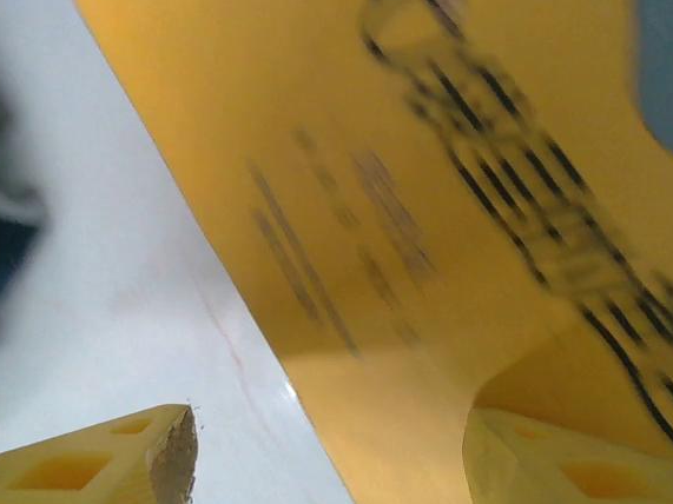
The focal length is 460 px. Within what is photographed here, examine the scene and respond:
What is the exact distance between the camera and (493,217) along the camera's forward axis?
80 mm

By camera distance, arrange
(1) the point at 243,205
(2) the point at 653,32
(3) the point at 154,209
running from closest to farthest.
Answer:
1. (2) the point at 653,32
2. (1) the point at 243,205
3. (3) the point at 154,209

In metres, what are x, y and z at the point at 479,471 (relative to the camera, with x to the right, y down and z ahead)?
(0.027, 0.041, 0.085)

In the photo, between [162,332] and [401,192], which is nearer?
[401,192]

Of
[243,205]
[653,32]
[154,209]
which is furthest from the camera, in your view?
[154,209]

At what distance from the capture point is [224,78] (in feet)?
0.296

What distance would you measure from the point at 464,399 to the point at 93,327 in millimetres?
116

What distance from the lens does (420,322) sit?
0.293 ft

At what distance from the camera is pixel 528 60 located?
0.240ft

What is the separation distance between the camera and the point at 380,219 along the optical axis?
87 millimetres

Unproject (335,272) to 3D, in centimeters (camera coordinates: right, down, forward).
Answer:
(0.0, 0.4, 9.3)

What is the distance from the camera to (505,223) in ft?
0.262

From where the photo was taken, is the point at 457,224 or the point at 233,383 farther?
the point at 233,383

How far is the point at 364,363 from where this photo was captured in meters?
0.096

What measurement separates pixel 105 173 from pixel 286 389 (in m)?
0.077

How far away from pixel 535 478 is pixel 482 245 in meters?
0.037

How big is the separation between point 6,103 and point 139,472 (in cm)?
11.8

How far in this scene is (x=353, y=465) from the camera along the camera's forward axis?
4.15 inches

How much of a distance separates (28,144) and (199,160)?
0.230ft

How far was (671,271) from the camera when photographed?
7.3 cm

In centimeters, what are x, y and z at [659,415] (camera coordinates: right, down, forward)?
(5.4, 2.8, 7.8)

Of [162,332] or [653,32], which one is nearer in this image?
[653,32]
